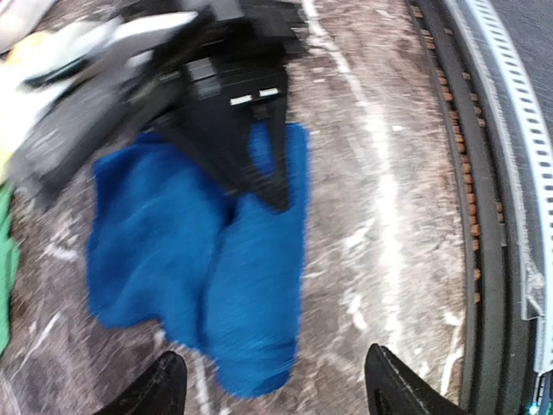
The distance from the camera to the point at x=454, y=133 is 20.0 cm.
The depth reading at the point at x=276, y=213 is 15.3 cm.
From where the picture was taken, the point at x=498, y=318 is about 16.7 cm away.
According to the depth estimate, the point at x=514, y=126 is 19.2 cm from the camera.
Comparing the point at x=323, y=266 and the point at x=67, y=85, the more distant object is the point at x=323, y=266.
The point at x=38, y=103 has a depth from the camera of 7.0 cm.
